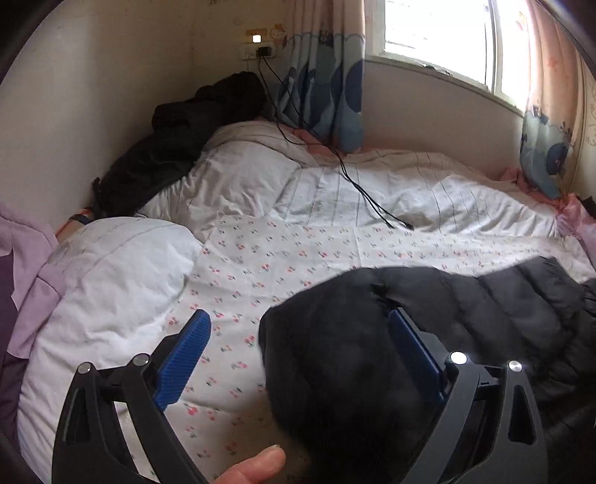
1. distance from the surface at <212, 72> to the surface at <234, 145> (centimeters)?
approximately 35.8 cm
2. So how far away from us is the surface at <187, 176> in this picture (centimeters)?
approximately 51.0 cm
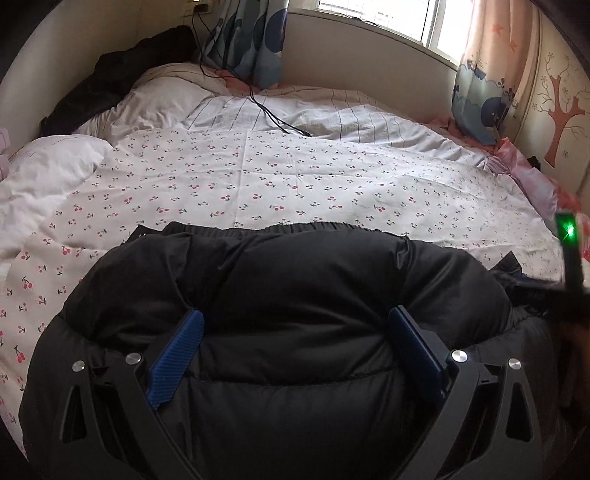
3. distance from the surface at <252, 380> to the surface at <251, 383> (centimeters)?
approximately 0.2 cm
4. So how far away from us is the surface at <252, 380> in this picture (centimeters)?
approximately 10.1 cm
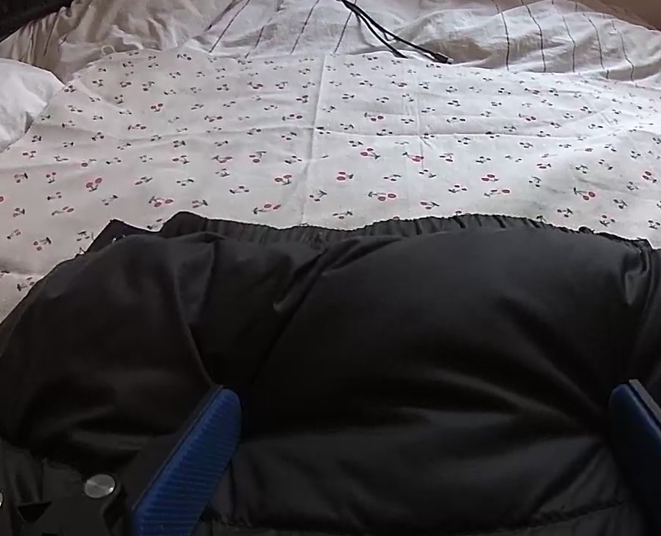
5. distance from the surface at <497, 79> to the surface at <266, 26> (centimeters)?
approximately 31.3 cm
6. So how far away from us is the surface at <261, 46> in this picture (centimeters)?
approximately 53.4 cm
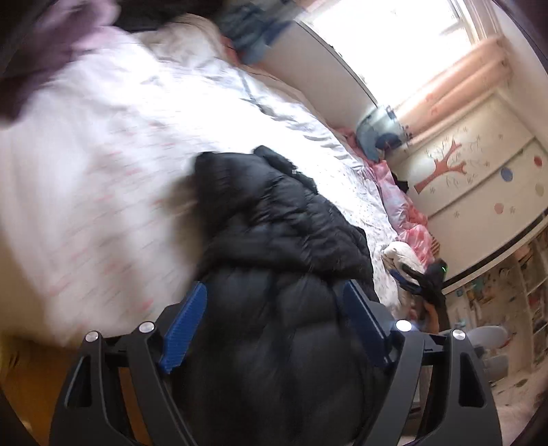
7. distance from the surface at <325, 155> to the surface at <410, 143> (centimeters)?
approximately 109.3 cm
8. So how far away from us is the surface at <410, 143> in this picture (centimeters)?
approximately 142.8 cm
